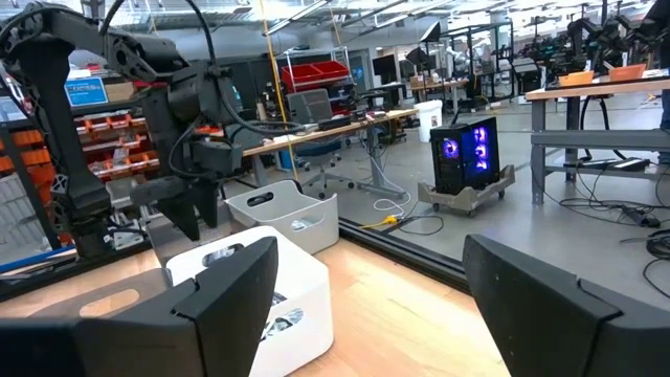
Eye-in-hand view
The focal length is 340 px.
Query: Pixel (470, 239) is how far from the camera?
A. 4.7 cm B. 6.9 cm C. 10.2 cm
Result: C. 10.2 cm
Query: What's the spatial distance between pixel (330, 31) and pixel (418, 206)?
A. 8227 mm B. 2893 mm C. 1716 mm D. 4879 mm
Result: B. 2893 mm
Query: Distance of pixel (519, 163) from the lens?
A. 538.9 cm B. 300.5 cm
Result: B. 300.5 cm
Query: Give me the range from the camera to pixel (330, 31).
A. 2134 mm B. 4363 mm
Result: B. 4363 mm
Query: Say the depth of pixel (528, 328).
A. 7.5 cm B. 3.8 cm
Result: A. 7.5 cm
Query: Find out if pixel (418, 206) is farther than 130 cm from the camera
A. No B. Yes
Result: B. Yes
